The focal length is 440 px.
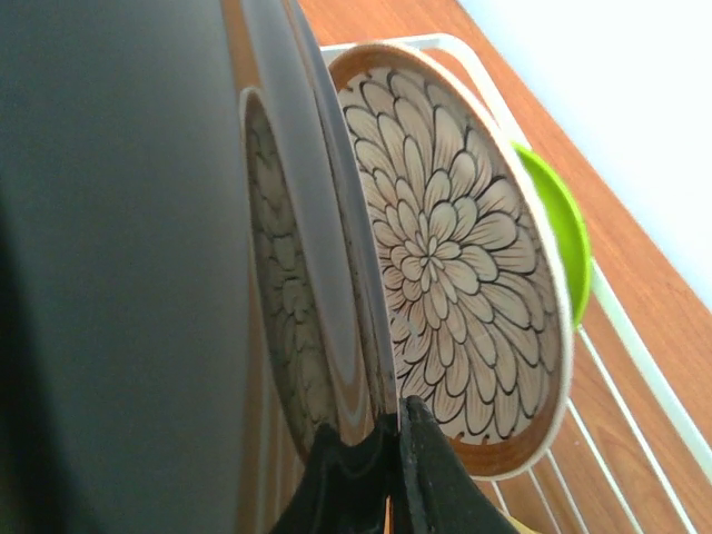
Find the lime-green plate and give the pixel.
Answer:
(564, 250)

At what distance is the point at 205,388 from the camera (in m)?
0.124

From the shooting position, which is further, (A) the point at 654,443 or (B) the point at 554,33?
(B) the point at 554,33

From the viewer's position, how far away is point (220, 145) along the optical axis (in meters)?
0.120

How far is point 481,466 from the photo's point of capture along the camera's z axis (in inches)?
7.60

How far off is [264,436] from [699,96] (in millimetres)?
438

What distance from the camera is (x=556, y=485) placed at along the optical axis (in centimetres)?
30.8

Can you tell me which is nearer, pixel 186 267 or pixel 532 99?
pixel 186 267

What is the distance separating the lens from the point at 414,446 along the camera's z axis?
69 mm

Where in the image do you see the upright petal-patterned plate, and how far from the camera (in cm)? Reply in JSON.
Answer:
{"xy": [456, 300], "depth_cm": 21.8}

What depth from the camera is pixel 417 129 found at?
201 mm

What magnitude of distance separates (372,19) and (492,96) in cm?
23.2

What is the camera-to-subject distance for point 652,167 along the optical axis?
1.360ft

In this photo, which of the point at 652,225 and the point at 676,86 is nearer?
the point at 676,86

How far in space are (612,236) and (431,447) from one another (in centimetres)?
42.8

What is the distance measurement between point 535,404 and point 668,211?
0.360 m

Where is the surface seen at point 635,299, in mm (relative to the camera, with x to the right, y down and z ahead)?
(258, 32, 397)

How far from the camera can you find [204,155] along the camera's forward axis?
4.73 inches

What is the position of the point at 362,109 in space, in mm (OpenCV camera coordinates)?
(3, -78, 219)
